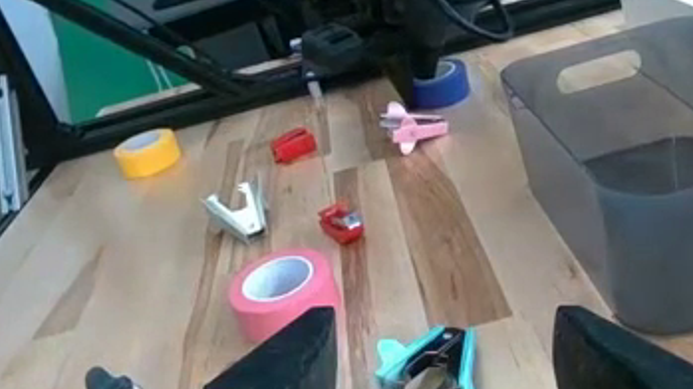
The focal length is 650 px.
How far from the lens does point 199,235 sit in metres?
0.507

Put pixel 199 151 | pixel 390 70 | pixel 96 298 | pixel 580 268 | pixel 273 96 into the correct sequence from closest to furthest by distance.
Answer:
pixel 580 268
pixel 96 298
pixel 390 70
pixel 199 151
pixel 273 96

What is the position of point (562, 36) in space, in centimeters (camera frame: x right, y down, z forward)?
(23.5, -17.1, 68.5)

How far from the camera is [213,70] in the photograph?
2.432 feet

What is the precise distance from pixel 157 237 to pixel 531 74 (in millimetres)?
312

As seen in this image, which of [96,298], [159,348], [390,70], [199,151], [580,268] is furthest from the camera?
[199,151]

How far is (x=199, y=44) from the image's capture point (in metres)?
1.137

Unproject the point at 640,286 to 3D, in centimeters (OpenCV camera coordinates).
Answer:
(13.0, 4.1, 27.3)

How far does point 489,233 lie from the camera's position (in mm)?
399

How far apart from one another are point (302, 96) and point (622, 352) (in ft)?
2.216

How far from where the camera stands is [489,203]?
0.430 m

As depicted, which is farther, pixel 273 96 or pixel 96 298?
pixel 273 96

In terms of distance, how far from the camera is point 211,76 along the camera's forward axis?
0.740 metres

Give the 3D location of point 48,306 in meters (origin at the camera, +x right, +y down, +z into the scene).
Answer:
(-0.213, 0.081, 0.475)

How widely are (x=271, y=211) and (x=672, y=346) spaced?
1.034 ft

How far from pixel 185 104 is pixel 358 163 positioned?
0.321 m

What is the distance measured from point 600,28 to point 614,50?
0.985 ft

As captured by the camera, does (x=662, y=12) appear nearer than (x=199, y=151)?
Yes

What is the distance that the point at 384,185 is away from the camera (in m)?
0.495

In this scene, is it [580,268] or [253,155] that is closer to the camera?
[580,268]

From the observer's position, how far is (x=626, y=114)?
42.6 centimetres

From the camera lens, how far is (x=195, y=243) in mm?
499

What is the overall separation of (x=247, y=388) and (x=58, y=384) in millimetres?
363
